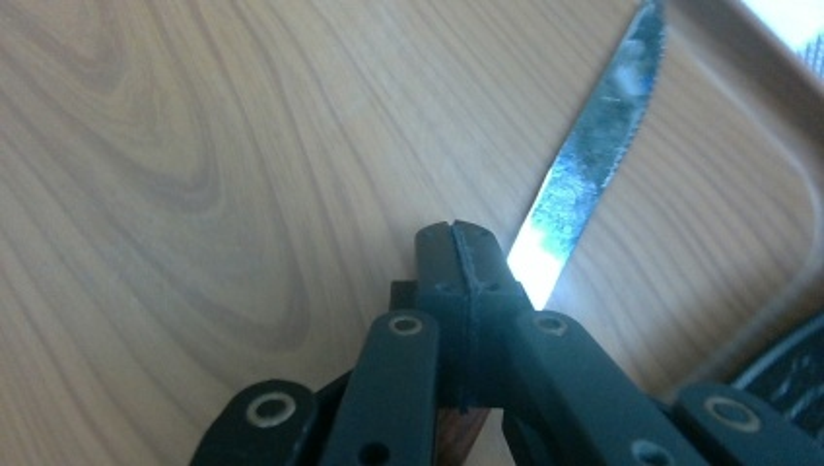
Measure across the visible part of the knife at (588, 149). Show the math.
Real size ≈ 1.5 cm
Endpoints: (567, 138), (617, 164)
Size in the image = sqrt((617 - 567)^2 + (164 - 138)^2) = 56 px
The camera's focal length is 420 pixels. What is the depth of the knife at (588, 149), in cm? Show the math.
Distance from the camera = focal length * real size / size in the image = 420 * 1.5 / 56 = 11.2 cm
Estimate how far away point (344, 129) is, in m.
0.118
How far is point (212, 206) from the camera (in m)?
0.117
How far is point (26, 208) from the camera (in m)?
0.119
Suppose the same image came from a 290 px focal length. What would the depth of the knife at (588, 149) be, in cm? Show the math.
Distance from the camera = focal length * real size / size in the image = 290 * 1.5 / 56 = 7.8 cm
